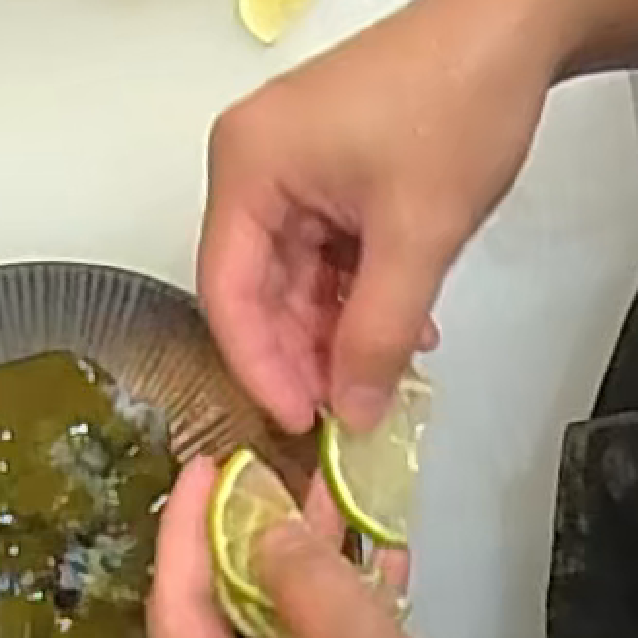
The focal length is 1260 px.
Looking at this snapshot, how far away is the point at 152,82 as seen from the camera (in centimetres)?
47.5

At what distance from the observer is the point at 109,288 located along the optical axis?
427mm

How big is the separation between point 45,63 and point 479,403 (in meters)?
0.208

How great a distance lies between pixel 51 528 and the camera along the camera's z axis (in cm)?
39.4

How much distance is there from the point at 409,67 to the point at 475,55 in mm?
17

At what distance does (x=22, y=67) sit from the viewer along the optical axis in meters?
0.477

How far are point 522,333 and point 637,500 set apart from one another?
0.422 ft

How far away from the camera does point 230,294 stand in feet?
1.126

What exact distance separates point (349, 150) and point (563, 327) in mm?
165

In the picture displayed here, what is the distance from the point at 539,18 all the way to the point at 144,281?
16.6 cm

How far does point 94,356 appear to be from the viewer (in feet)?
1.379

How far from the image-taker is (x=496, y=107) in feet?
1.075

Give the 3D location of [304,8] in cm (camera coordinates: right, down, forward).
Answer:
(-0.6, -12.1, 49.2)

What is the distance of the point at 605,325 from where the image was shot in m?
0.462

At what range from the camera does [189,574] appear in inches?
12.75

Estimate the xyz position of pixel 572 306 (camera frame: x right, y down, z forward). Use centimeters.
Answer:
(9.0, -0.5, 46.8)

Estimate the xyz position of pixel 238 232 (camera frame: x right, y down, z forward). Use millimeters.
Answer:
(-22, -23, 337)
